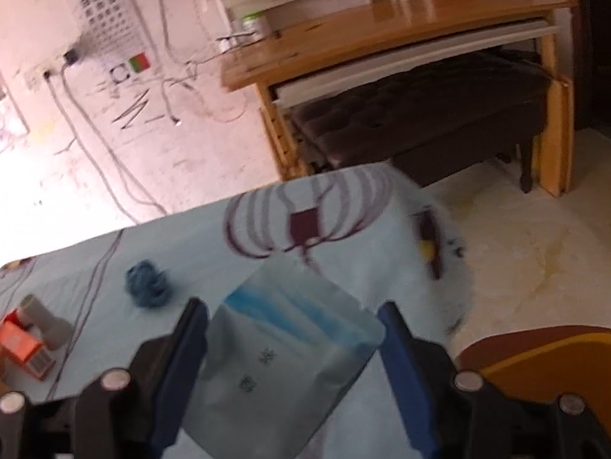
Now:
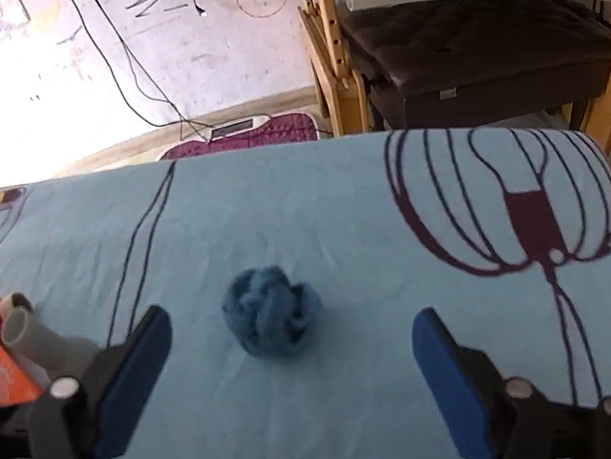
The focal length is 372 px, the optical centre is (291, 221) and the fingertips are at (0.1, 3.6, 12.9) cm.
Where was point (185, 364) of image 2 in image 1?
[111, 320]
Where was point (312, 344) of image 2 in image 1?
[168, 301]
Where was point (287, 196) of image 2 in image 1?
[176, 236]
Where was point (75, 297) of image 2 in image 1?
[62, 304]
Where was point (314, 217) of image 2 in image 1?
[185, 243]
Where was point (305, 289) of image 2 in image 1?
[163, 273]
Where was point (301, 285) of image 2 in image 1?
[163, 272]
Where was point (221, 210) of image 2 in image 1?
[141, 248]
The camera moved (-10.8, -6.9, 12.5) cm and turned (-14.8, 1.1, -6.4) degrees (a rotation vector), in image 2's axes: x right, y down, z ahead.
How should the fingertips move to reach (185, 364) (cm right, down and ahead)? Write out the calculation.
Same point in image 1: (111, 320)
Lens distortion: large, but it mostly cancels out here
Without the rotation = (111, 320) rotated by (14.8, -1.1, 6.4) degrees = (103, 202)
Shift in y = 202 - 364 = -162 px
Pixels from centre = 202 - 221 = -19 px
Depth = (focal length * move down - pixels from centre * move ahead) / shift = (372 * (-6.9) - (-19) * 12.5) / (-162) = (-2566.8 - (-237.5)) / (-162) = -2329.3 / (-162) = 14.4 cm
Right of the camera ~ -4.5 cm
Down from the camera ~ 6.0 cm
Offset = (right, down, depth) - fingertips = (-4.5, 6.0, 14.4) - (0.1, 3.6, 12.9) = (-4.6, 2.4, 1.5) cm
Between the fingers? no
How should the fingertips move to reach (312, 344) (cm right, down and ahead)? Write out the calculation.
Same point in image 1: (168, 301)
Lens distortion: small
Without the rotation = (168, 301) rotated by (14.8, -1.1, 6.4) degrees = (159, 190)
Shift in y = 190 - 344 = -154 px
Pixels from centre = 190 - 221 = -31 px
Depth = (focal length * move down - pixels from centre * move ahead) / shift = (372 * (-6.9) - (-31) * 12.5) / (-154) = (-2566.8 - (-387.5)) / (-154) = -2179.3 / (-154) = 14.2 cm
Right of the camera ~ 0.8 cm
Down from the camera ~ 4.9 cm
Offset = (right, down, depth) - fingertips = (0.8, 4.9, 14.2) - (0.1, 3.6, 12.9) = (0.7, 1.3, 1.3) cm
Between the fingers? maybe
